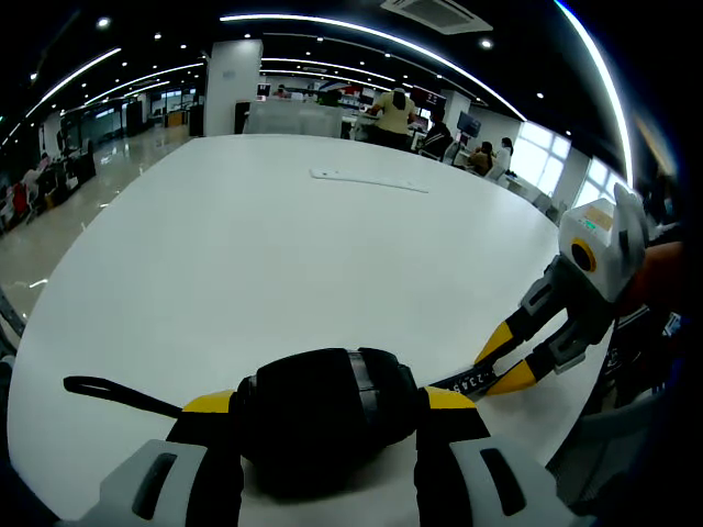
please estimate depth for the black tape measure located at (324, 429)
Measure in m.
Approx. 0.065 m.

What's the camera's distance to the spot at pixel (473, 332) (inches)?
Approx. 8.1 in.

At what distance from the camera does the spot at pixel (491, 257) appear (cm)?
Approx. 32.3 cm.

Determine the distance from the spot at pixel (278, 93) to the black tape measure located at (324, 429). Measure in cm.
Approx. 587.5 cm.

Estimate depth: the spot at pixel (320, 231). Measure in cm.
Approx. 28.9 cm.

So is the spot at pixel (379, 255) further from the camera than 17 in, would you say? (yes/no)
No.

